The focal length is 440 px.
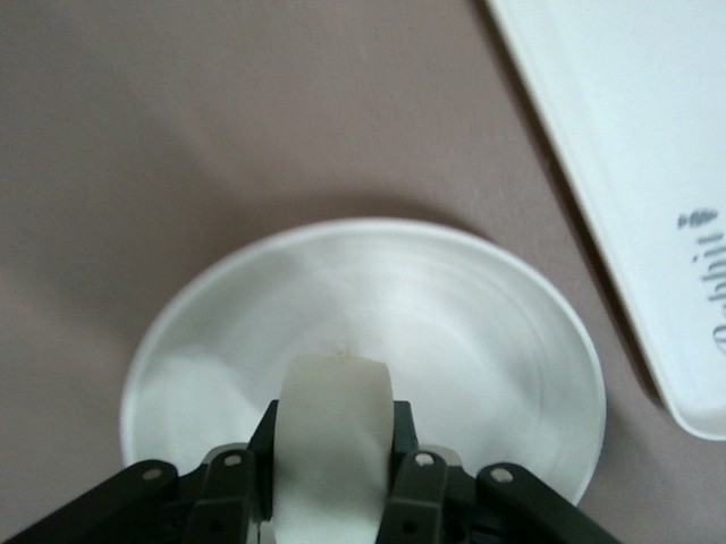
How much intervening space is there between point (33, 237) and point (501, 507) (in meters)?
0.18

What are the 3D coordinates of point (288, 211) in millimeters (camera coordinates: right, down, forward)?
(-30, -25, 169)

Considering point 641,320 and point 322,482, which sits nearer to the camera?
point 322,482

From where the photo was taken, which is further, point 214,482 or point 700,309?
point 700,309

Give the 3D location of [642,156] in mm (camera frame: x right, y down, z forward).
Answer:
(109, -48, 173)

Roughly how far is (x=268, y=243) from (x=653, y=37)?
0.16m

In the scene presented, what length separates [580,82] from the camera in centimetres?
16.1

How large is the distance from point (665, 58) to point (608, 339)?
0.380 ft

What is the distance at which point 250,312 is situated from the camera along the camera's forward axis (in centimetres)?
18.0

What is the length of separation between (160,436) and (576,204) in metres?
0.20

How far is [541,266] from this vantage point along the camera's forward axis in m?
0.18

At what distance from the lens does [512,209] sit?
17.5 cm

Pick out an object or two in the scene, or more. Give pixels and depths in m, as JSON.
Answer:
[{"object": "pale bun", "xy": [336, 436], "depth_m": 0.119}]

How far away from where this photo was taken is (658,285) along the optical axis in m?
0.19

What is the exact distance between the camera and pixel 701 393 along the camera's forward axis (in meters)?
0.21

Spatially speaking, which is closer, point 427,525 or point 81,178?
point 427,525

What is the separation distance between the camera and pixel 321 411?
121 mm

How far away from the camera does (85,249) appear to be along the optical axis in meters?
0.17
